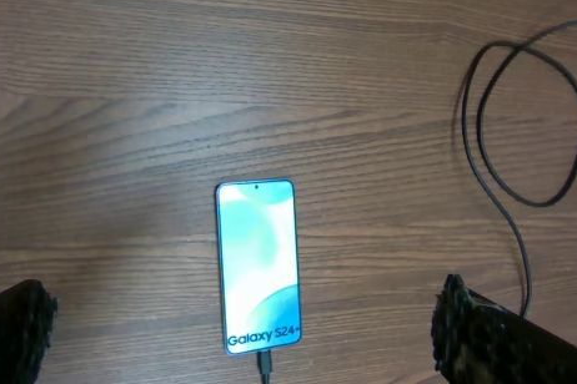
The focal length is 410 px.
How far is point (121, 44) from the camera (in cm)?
35.1
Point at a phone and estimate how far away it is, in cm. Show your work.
Location: (256, 223)
Edges: (254, 180), (263, 350)
Apparent span = sqrt((263 - 254)^2 + (350 - 180)^2) = 170 px
Actual span ≈ 15.8 cm
Distance from the camera = focal length * actual span / apparent span = 410 * 15.8 / 170 = 38.1 cm
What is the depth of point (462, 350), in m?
0.087
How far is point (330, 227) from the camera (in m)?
0.408
